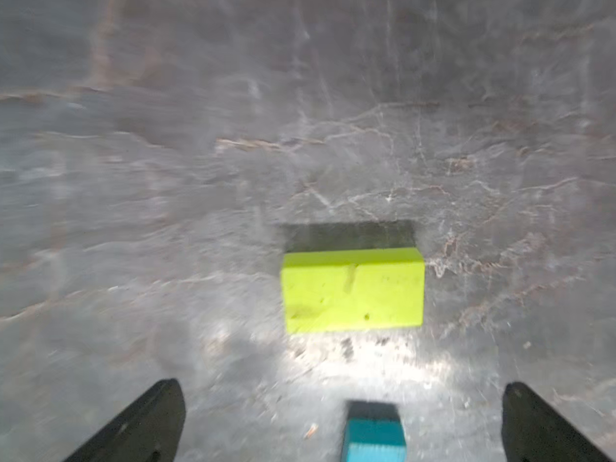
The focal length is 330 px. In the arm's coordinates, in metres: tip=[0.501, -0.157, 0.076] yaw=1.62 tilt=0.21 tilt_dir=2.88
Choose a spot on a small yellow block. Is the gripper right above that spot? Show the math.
Small yellow block: at (345, 290)
Where the gripper would land: (331, 312)
Error right in the picture ~ 0.006 m
Error up in the picture ~ 0.010 m
Picture right, in the arm's axes = (cos(yaw), sin(yaw)) = (cos(1.62), sin(1.62)) = (-0.049, 0.999)
Picture up, in the arm's axes = (-sin(yaw), cos(yaw)) = (-0.999, -0.049)
Move = error right * picture right + error up * picture up = 0.006 * (-0.049, 0.999) + 0.010 * (-0.999, -0.049) = (-0.010, 0.006) m
Goal = tip + move = (0.501, -0.157) + (-0.010, 0.006) = (0.491, -0.151) m
Length of the move = sqrt((-0.010)**2 + 0.006**2) = 0.012 m
Lined up (within 0.02 m)? 0.012 < 0.02, so yes
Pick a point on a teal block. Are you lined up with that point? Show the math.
Teal block: at (375, 444)
Where the gripper would land: (331, 312)
Error right in the picture ~ 0.021 m
Error up in the picture ~ -0.071 m
Picture right, in the arm's axes = (cos(yaw), sin(yaw)) = (cos(1.62), sin(1.62)) = (-0.049, 0.999)
Picture up, in the arm's axes = (-sin(yaw), cos(yaw)) = (-0.999, -0.049)
Move = error right * picture right + error up * picture up = 0.021 * (-0.049, 0.999) + (-0.071) * (-0.999, -0.049) = (0.070, 0.024) m
Goal = tip + move = (0.501, -0.157) + (0.070, 0.024) = (0.571, -0.133) m
Length of the move = sqrt(0.070**2 + 0.024**2) = 0.074 m
Lined up (within 0.02 m)? 0.074 >= 0.02, so no
